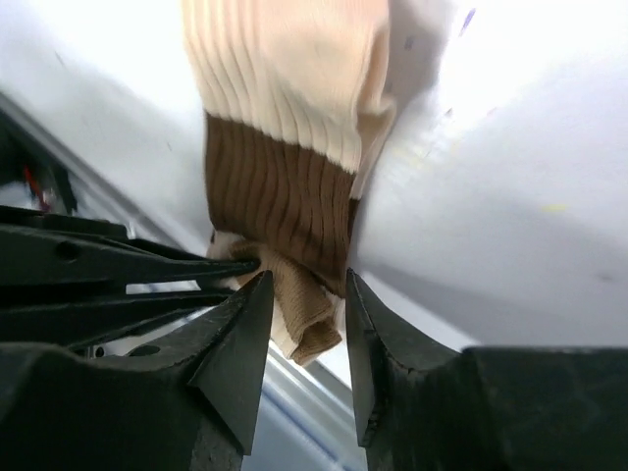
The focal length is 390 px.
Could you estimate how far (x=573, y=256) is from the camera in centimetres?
10.4

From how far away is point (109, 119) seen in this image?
0.244 metres

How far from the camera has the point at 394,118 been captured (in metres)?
0.117

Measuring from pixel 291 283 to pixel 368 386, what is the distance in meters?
0.088

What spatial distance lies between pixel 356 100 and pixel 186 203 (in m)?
0.160

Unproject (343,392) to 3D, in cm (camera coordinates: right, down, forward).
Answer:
(1.3, 9.1, 22.0)

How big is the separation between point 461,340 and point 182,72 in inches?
6.54

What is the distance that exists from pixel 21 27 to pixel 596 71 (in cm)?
34.2

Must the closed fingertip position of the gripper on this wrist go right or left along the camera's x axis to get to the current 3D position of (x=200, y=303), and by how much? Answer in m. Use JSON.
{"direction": "left", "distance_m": 0.048}

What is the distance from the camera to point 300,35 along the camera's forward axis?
10.2 cm

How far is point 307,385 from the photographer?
238 mm

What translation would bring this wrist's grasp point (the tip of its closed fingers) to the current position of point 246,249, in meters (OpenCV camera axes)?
(-0.030, -0.011, 0.032)

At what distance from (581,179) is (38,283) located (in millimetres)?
175

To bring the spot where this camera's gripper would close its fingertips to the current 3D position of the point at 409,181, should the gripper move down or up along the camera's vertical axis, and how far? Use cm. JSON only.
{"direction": "up", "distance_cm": 3.6}

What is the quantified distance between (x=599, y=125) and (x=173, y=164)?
200mm

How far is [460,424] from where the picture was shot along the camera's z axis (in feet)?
0.121

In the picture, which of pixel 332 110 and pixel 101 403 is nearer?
pixel 101 403

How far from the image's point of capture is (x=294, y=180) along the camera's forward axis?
150 mm

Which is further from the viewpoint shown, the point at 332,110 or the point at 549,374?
the point at 332,110

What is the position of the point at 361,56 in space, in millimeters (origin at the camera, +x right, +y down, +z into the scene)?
(10, -43, 93)

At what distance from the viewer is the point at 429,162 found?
4.67 inches

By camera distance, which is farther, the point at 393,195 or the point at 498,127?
the point at 393,195

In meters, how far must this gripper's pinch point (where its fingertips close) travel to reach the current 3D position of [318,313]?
0.019

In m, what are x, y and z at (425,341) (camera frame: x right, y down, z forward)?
(0.022, 0.023, 0.082)

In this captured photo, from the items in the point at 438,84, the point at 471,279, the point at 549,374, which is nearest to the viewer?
the point at 549,374

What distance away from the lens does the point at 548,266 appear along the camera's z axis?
0.361 ft

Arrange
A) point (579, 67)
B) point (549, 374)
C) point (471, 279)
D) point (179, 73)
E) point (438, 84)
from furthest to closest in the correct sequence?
point (179, 73)
point (471, 279)
point (438, 84)
point (579, 67)
point (549, 374)
